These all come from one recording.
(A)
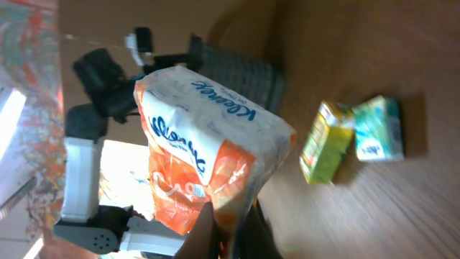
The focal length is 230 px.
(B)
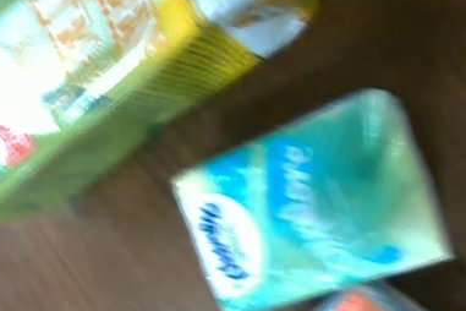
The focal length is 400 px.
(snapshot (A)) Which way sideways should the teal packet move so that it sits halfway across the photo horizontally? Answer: left
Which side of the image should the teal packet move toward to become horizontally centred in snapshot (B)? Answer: left
